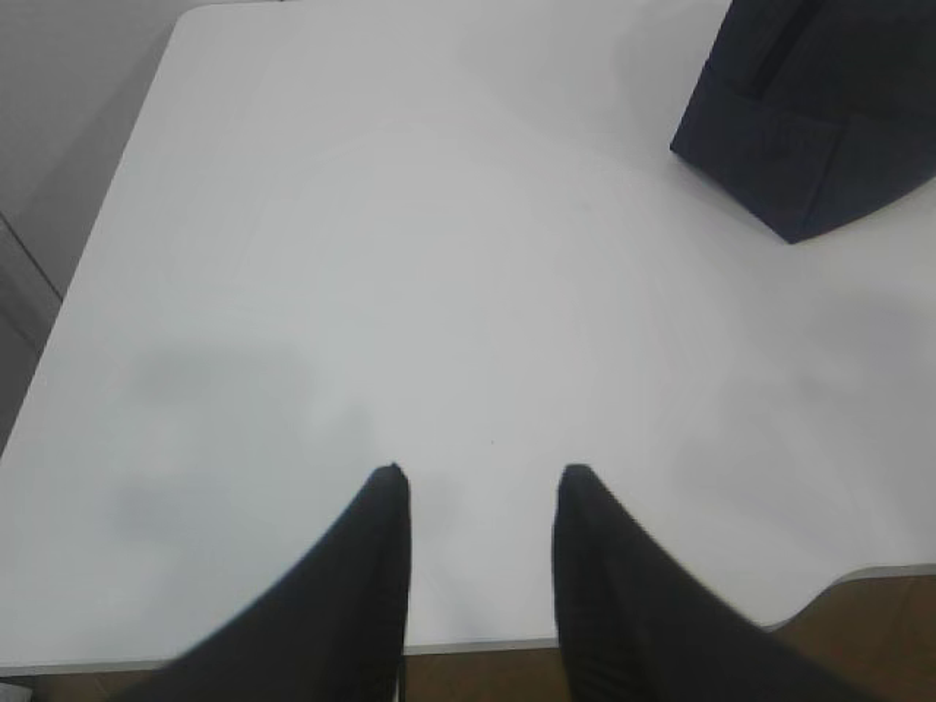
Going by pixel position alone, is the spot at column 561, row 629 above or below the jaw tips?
Below.
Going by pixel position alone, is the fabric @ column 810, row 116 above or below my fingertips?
Above.
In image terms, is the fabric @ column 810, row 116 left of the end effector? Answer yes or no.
No.
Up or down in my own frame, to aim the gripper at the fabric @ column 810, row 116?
up
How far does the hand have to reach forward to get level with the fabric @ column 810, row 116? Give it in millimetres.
348
